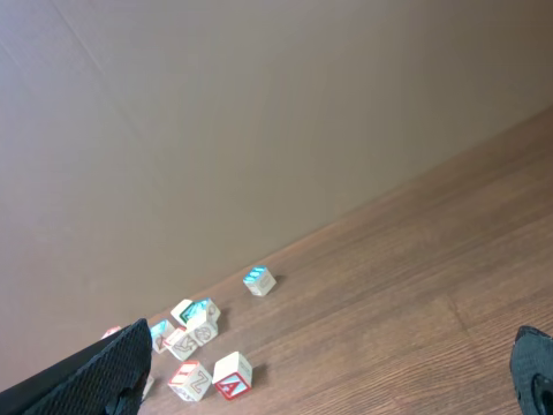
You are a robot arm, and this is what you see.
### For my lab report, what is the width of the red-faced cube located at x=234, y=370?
38 millimetres

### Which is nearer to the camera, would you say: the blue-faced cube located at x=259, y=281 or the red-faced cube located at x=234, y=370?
The red-faced cube

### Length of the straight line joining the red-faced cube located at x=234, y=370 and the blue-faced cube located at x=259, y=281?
172 millimetres

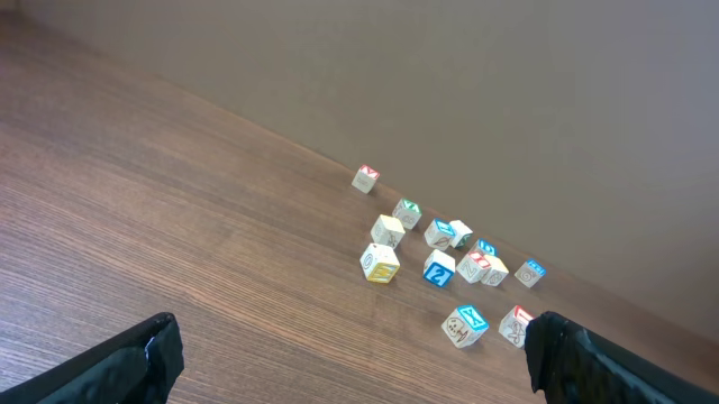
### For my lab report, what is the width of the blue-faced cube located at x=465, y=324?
41 millimetres

